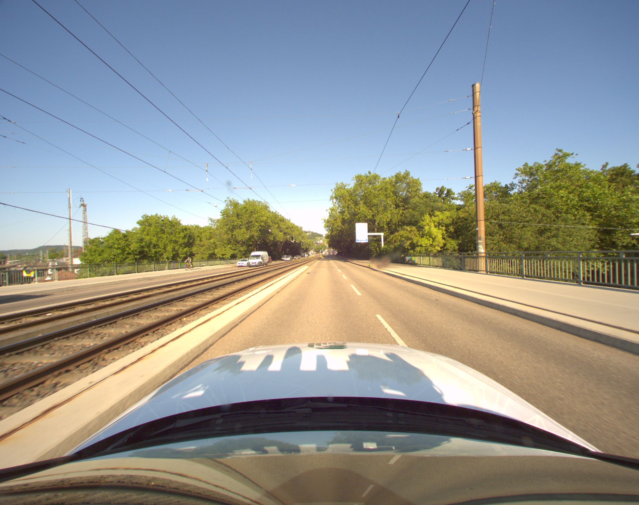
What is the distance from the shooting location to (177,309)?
273 inches

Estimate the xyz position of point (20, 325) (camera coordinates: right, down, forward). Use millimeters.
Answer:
(-7267, 1751, 5732)

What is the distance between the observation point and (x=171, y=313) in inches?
251

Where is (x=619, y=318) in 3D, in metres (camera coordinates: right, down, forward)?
(5.63, 1.27, 4.56)

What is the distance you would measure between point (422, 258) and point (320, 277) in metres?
13.0

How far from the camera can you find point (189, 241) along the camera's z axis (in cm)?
7672

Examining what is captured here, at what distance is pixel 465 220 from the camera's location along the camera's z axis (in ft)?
86.2

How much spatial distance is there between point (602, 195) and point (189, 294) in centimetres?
3138

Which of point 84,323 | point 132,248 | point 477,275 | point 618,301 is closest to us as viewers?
point 84,323

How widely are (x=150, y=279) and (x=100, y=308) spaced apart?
1765 cm

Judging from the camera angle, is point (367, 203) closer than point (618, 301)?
No

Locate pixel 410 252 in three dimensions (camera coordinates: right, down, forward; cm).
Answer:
(944, 12, 2604)

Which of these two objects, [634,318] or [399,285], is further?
[399,285]

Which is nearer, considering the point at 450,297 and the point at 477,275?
the point at 450,297

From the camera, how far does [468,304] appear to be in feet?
22.8

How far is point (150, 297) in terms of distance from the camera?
28.9ft

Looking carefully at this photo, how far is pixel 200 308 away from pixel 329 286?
611 centimetres

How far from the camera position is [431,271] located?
634 inches

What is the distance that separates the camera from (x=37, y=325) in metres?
5.42

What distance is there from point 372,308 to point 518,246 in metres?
20.7

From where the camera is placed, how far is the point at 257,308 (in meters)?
6.94

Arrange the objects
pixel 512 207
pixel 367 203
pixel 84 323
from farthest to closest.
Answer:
pixel 367 203 → pixel 512 207 → pixel 84 323

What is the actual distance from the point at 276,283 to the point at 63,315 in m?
7.01
